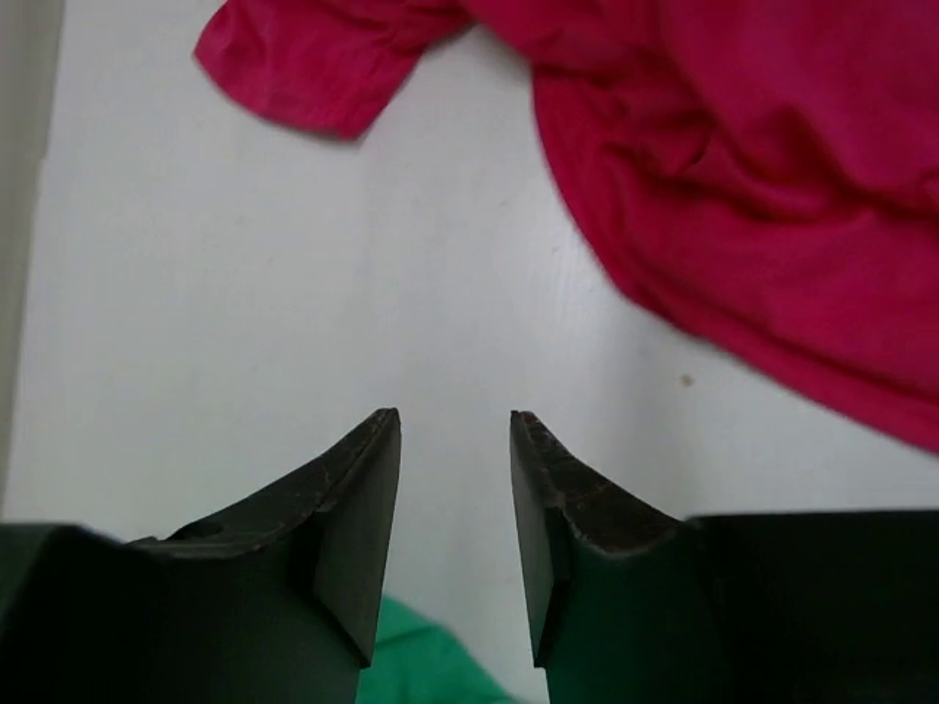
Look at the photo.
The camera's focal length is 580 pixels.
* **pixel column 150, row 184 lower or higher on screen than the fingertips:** higher
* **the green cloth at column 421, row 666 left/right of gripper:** left
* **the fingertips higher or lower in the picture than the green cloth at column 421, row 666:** higher
